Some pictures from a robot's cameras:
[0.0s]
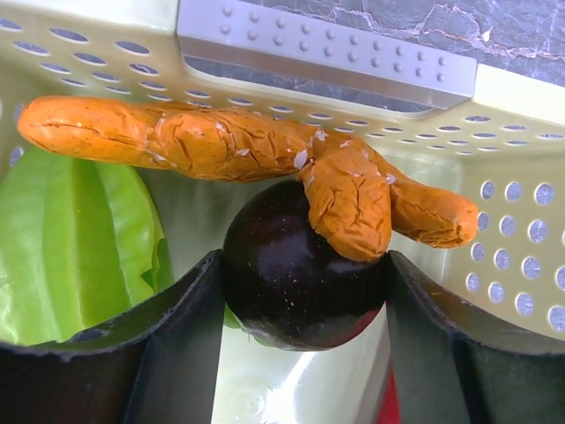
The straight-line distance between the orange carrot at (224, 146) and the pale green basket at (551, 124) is 9.7cm.
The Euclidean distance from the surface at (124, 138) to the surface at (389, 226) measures 7.4cm.
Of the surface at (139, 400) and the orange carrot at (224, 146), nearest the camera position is the surface at (139, 400).
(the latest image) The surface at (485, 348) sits 5.8cm from the camera.
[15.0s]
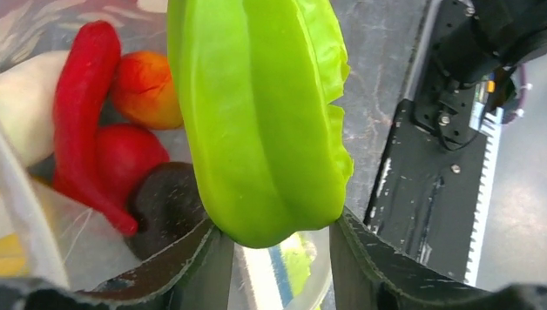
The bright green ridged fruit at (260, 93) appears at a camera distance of 9.7cm.
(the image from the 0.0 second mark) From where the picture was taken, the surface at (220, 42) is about 9.0cm away.
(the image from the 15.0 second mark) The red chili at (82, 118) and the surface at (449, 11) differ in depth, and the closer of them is the red chili at (82, 118).
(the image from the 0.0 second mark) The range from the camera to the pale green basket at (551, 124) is 10.9cm.
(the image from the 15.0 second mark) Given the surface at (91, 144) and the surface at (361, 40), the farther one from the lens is the surface at (361, 40).
